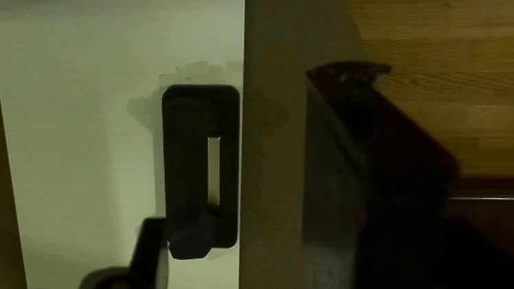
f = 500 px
Q: What does the black fitting @ 187,120 measure across in inches?
A: 2.3
Q: Longest visible extent of the black fitting @ 187,120 in inches?
A: 5.3
Q: Compute the depth of the black fitting @ 187,120 in camera coordinates. In inches, please.
A: 15.0
Q: Estimate the true distance between the black fitting @ 187,120 and the pale plate @ 78,93. In inches, please.
A: 3.6
